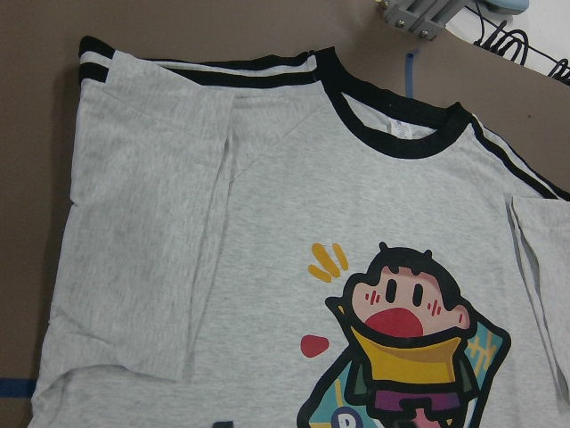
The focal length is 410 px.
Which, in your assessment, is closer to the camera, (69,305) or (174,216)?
(69,305)

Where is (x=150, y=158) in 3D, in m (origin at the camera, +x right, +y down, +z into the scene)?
(-0.099, -0.043, 0.305)

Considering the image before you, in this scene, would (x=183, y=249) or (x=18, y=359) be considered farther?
(x=183, y=249)

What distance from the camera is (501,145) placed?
458 millimetres

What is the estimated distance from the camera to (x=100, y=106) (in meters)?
0.30

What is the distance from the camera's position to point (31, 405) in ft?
0.77

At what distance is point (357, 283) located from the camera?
34.0cm

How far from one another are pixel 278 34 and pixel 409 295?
10.49 inches

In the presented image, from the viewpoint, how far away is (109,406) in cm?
24.7

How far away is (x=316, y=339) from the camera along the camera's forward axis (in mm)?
311

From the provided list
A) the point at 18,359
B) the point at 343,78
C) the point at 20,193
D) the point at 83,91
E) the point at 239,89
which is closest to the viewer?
the point at 18,359

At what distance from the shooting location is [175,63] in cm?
33.5

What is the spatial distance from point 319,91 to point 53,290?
0.892 ft

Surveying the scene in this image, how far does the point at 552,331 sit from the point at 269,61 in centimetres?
37.9

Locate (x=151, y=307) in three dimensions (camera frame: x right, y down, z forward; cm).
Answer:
(-8.8, 6.0, 27.4)

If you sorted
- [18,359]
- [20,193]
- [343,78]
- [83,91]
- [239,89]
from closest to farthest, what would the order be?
[18,359], [20,193], [83,91], [239,89], [343,78]

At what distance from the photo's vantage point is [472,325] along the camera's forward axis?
1.228 ft

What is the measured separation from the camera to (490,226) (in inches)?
16.61

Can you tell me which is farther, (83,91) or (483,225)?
(483,225)

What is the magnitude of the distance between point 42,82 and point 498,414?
44.7 centimetres

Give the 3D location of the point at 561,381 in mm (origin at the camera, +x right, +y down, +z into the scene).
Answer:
(265, 158, 395)

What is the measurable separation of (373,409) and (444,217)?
0.19 m

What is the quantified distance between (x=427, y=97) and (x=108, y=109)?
32.0 cm
